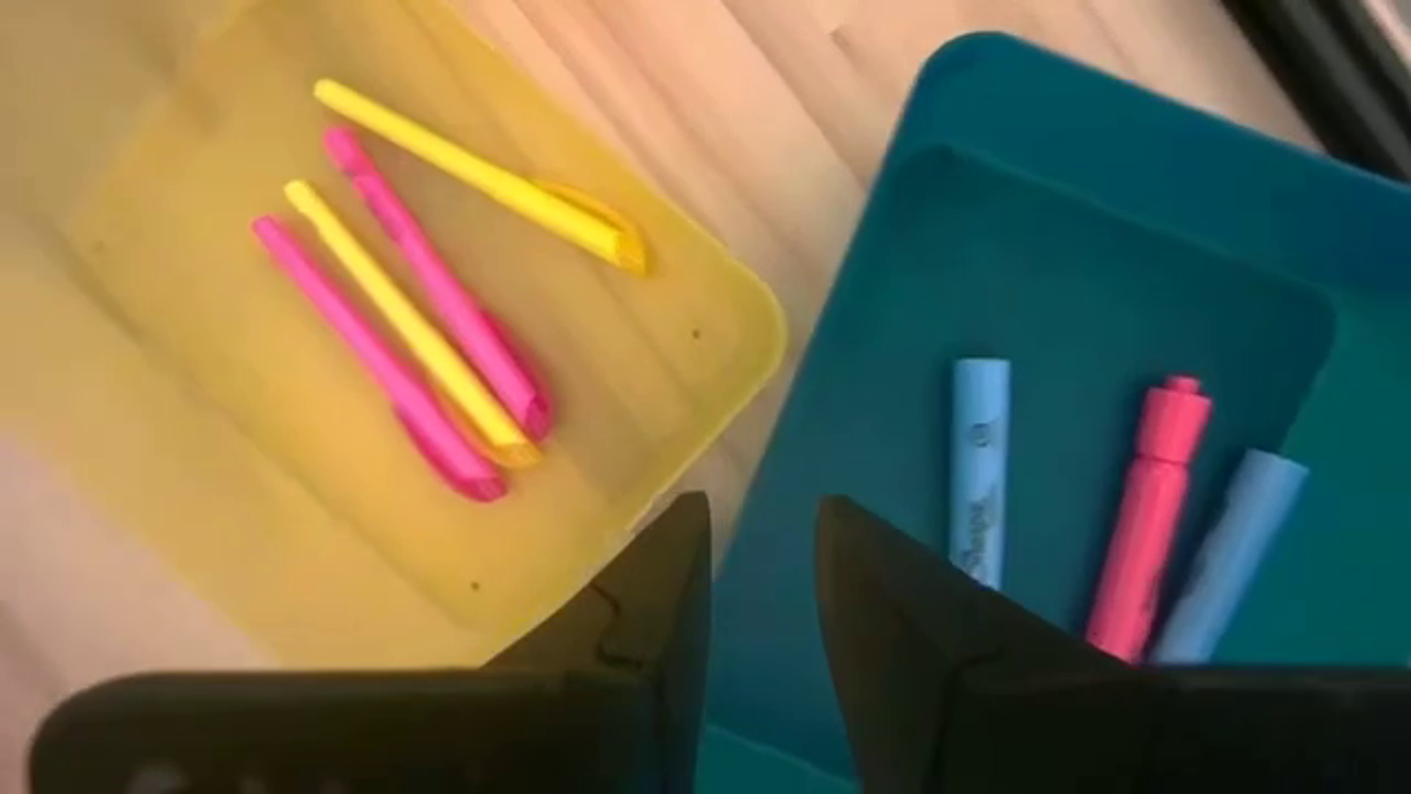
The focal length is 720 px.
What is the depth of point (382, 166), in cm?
26.8
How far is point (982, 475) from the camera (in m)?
0.246
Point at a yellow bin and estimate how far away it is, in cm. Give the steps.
Pixel: (188, 393)
Opposite edges: (110, 519), (505, 59)
Size in pixels = sqrt((505 - 110)^2 + (519 - 59)^2) = 606 px
Actual size: about 24.6 cm
Depth = focal length * actual size / size in pixels = 720 * 24.6 / 606 = 29.2 cm
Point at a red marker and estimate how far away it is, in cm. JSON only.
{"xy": [1178, 406], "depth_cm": 23.8}
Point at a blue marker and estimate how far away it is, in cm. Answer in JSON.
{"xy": [1271, 477], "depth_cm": 23.9}
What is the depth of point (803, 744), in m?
0.277
